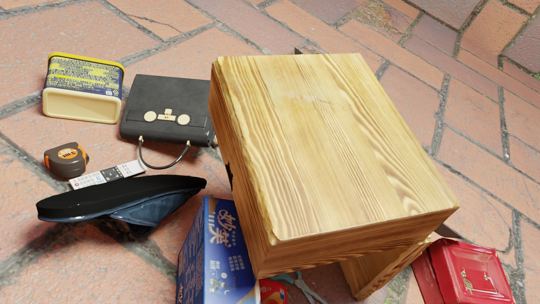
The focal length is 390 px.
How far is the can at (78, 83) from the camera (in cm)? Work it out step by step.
Opposite edges: (44, 85), (121, 94)
Actual size ≈ 14.8 cm
Size in the image = √((121 − 44)² + (94 − 85)²) = 78 px
Depth = focal length × actual size ÷ size in the image = 390 × 14.8 ÷ 78 = 74.0 cm
